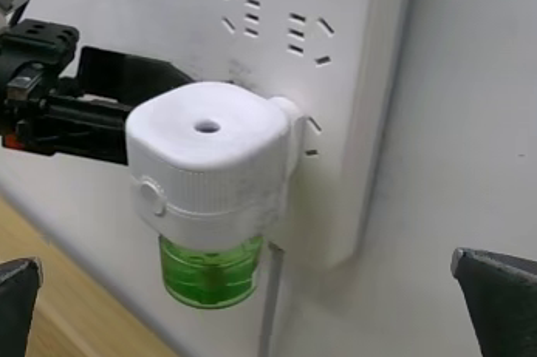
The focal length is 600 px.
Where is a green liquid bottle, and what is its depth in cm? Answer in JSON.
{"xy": [200, 280], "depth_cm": 22.7}
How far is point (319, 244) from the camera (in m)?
0.25
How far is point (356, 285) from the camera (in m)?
0.29
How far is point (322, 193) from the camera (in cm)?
23.6
